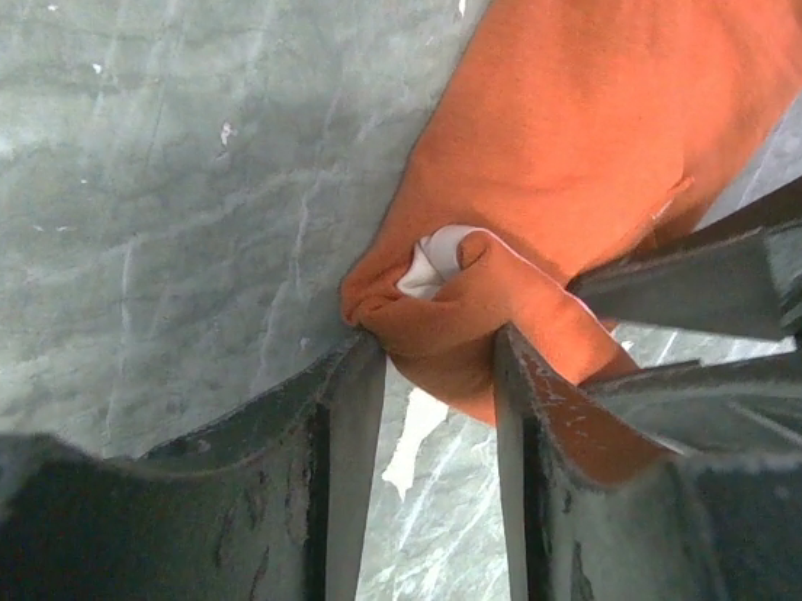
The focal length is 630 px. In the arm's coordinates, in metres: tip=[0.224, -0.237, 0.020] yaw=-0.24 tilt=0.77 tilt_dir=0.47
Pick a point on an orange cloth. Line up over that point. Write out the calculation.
Orange cloth: pixel (666, 19)
Spot straight below the gripper: (436, 329)
Error right in the picture ≈ 0.060 m
Error up in the picture ≈ 0.068 m
Picture right, in the arm's axes = (cos(yaw), sin(yaw)) = (cos(-0.24), sin(-0.24)) = (0.971, -0.238)
Picture up, in the arm's axes = (-sin(yaw), cos(yaw)) = (0.238, 0.971)
Move = error right · picture right + error up · picture up = 0.060 · (0.971, -0.238) + 0.068 · (0.238, 0.971) = (0.074, 0.052) m
Goal = tip + move = (0.224, -0.237) + (0.074, 0.052) = (0.298, -0.185) m
Distance to move = √(0.074² + 0.052²) = 0.090 m
Lined up to begin with (within 0.02 m)? 0.090 ≥ 0.02, so no
